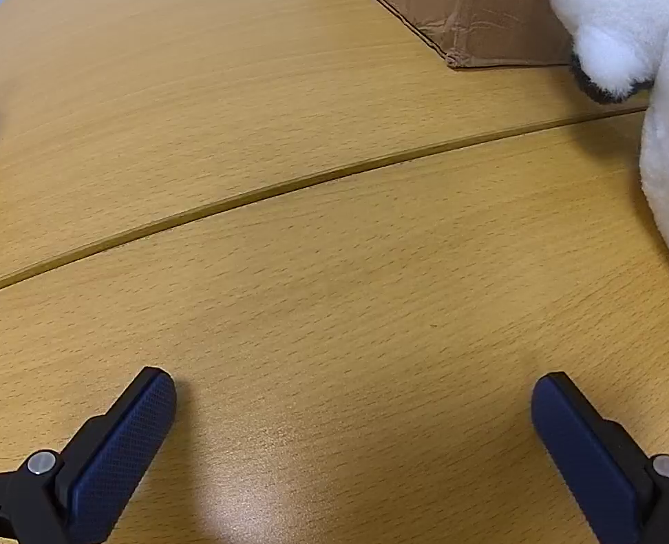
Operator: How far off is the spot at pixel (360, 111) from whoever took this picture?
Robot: 0.194m
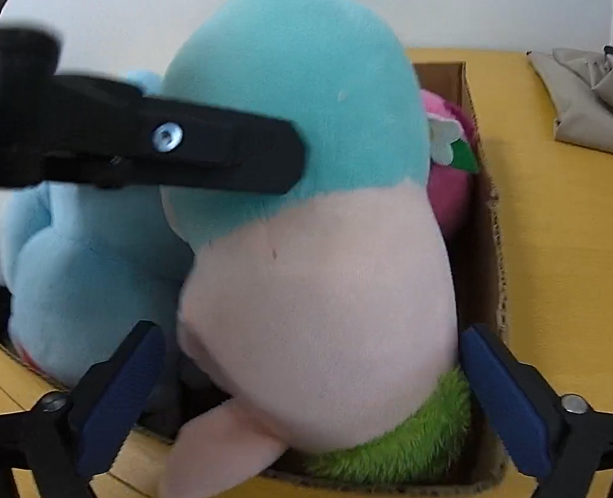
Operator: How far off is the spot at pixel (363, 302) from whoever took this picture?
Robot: 0.095m
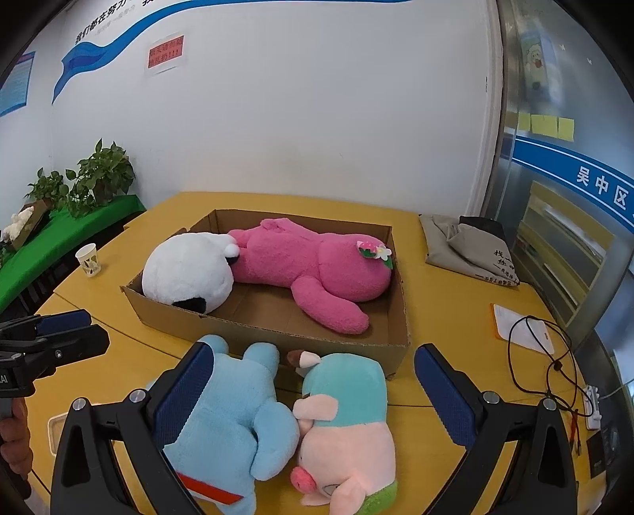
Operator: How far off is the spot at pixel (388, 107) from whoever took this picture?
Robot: 0.701m
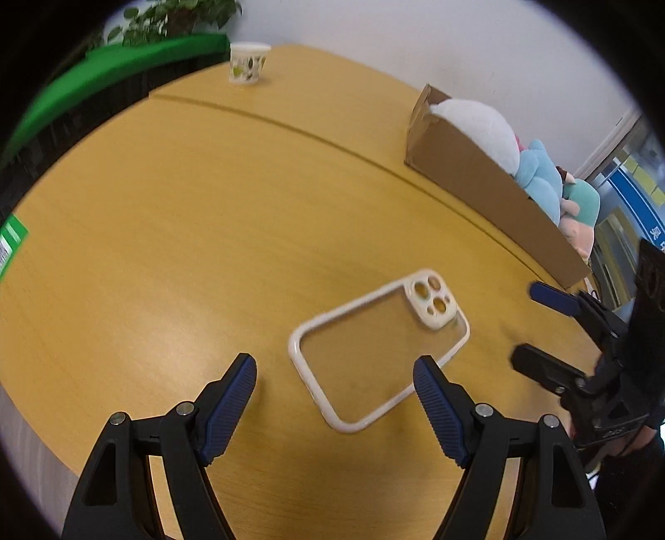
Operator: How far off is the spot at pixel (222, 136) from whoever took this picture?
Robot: 0.251m
